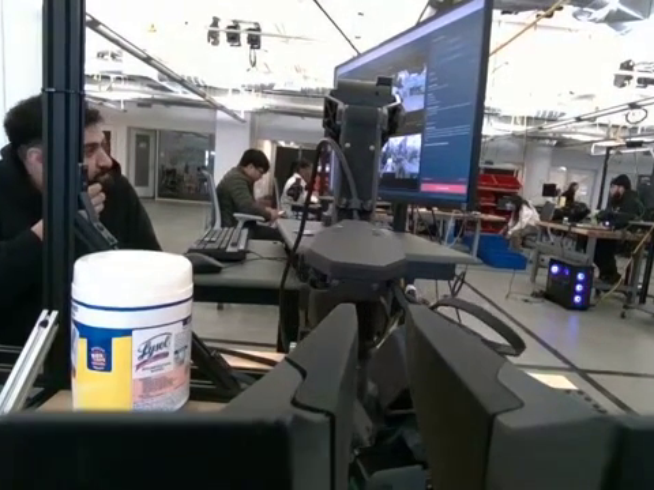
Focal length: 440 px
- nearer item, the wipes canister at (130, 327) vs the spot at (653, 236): the wipes canister at (130, 327)
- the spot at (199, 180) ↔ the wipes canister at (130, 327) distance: 5258 mm
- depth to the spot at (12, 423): 35 mm
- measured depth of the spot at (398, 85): 1082 mm
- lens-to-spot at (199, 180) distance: 5393 mm
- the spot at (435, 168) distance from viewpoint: 964 mm
